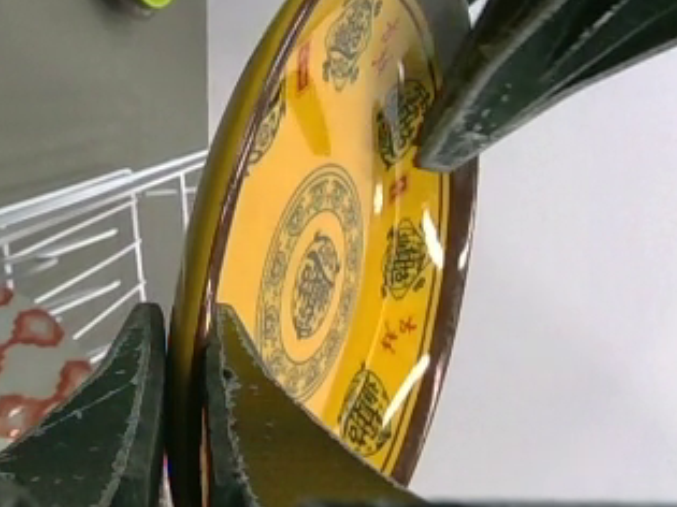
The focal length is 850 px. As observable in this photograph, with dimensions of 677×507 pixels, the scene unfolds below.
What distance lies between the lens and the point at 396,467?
0.236 metres

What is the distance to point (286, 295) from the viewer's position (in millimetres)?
183

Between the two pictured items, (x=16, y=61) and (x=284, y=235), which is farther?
(x=16, y=61)

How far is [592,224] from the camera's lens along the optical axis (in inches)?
31.11

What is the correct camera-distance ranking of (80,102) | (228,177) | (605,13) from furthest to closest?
1. (80,102)
2. (605,13)
3. (228,177)

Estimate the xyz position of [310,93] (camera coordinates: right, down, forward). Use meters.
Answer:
(-0.006, -0.034, 0.176)

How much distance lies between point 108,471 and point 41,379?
0.590ft

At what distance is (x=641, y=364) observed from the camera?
780 millimetres

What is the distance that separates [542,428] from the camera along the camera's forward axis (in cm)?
78.8

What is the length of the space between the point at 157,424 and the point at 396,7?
130 mm

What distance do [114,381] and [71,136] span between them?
1.463ft

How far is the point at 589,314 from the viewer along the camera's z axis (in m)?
0.788

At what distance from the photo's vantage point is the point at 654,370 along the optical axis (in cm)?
77.8

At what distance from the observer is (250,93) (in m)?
0.128

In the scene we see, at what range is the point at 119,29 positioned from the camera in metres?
0.600

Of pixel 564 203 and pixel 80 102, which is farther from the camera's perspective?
pixel 564 203

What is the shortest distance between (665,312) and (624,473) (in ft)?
0.471

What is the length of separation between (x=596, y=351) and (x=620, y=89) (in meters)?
0.235

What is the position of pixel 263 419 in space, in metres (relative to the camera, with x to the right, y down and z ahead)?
(-0.009, 0.019, 0.095)

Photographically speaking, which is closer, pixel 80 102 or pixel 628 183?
pixel 80 102

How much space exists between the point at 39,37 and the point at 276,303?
365 mm

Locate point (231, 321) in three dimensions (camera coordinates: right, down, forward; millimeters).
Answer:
(-17, 11, 133)

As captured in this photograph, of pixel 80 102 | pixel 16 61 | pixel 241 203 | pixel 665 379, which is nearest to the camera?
pixel 241 203
